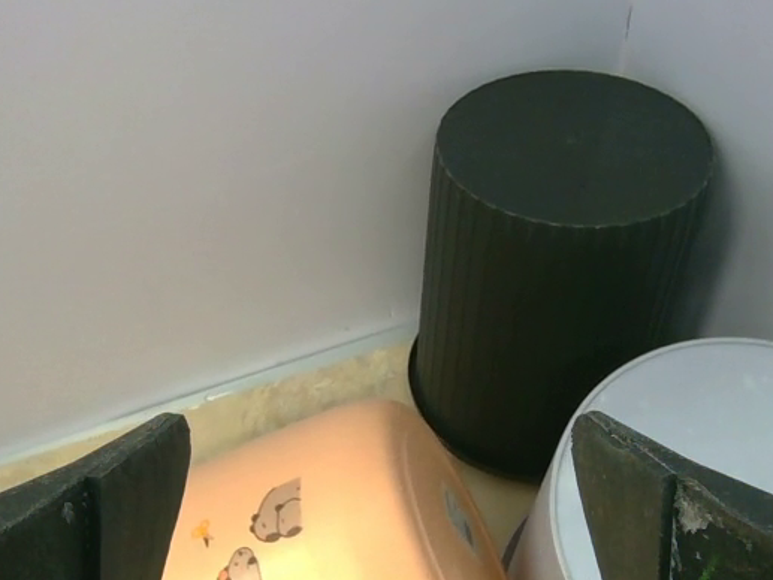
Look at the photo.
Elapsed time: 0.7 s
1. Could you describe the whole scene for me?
A dark, ribbed cylinder stands upright in a corner between pale walls. In front of it are a rounded peach-orange object with cartoon animal pictures and a round, white-topped object. Two dark gripper fingers reach in from the bottom of the view.
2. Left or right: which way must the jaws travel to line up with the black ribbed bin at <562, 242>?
right
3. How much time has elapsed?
0.7 s
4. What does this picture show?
It shows a gripper's view of a corner with several containers or similar objects standing close together by pale walls.
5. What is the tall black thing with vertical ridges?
It looks like an upside-down bin.
